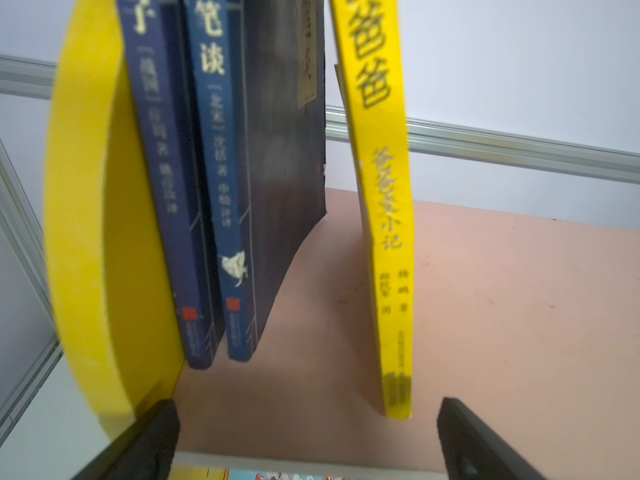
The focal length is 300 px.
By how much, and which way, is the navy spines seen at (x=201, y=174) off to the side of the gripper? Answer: Left 1.2 inches
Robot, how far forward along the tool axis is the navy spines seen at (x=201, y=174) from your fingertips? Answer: 0.9 inches
